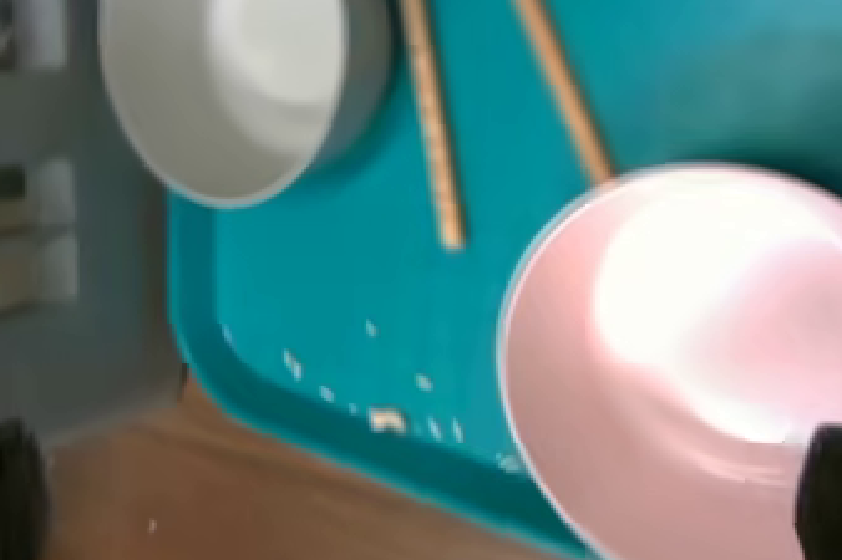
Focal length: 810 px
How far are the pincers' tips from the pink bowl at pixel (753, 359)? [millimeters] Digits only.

176

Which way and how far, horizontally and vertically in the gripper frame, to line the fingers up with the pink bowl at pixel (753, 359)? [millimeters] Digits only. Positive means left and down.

-98, 79

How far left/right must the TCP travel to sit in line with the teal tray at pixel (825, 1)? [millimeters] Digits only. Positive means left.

-111

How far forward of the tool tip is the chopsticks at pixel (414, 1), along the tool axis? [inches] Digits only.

8.3

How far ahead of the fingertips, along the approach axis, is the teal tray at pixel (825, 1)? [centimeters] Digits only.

15.1

